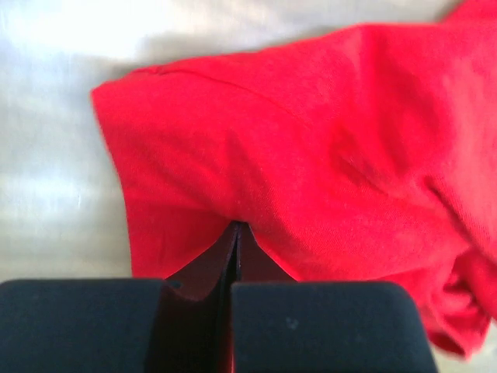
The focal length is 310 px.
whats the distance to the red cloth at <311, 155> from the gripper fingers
~4.9 cm.

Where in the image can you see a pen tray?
Not visible.

